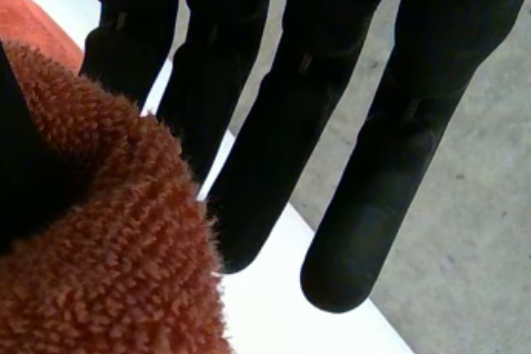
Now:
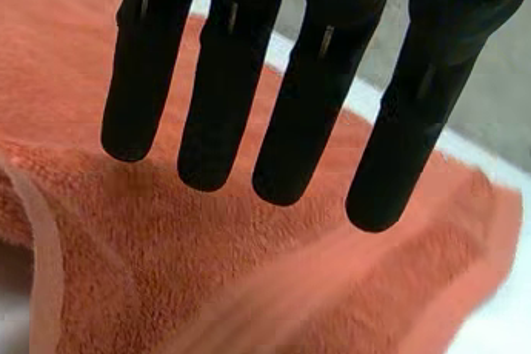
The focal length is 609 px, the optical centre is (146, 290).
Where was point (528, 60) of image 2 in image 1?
[484, 308]
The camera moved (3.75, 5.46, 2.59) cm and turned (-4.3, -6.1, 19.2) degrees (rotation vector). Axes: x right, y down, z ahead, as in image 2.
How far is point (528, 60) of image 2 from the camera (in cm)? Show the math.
Match in image 1: (484, 308)
Lens distortion: too large to triangulate
Depth by eye ≈ 50.9 cm
